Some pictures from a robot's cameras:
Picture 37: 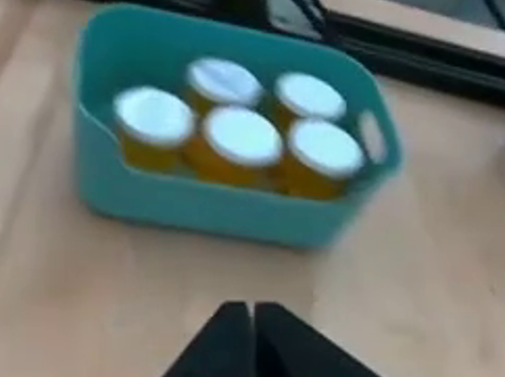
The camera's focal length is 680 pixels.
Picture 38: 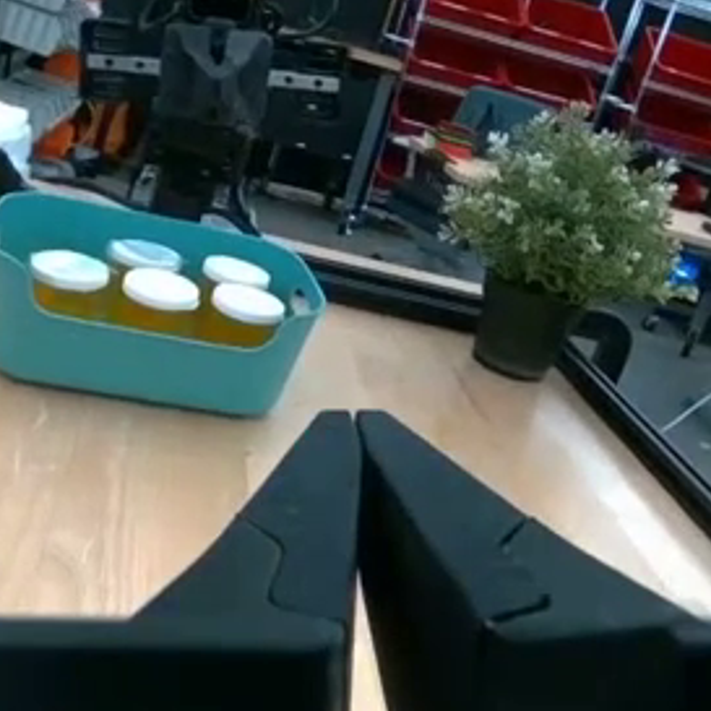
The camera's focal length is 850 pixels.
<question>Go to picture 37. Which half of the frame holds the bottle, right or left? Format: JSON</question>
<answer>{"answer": "left"}</answer>
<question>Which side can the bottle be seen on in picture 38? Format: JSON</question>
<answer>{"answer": "left"}</answer>
